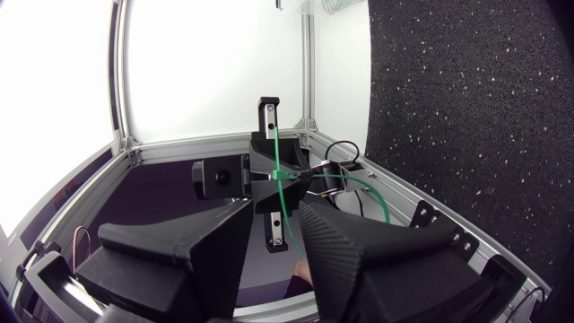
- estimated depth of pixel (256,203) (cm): 18
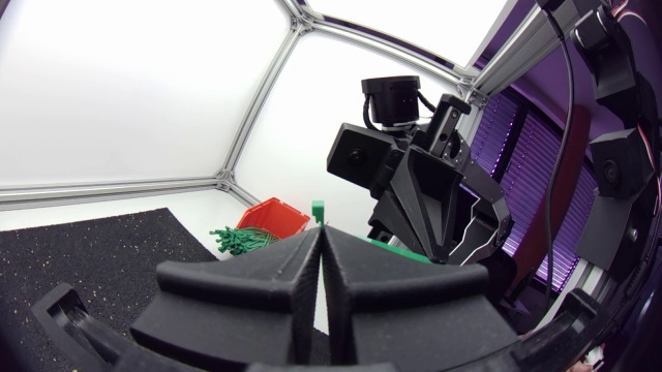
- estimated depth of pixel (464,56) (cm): 55
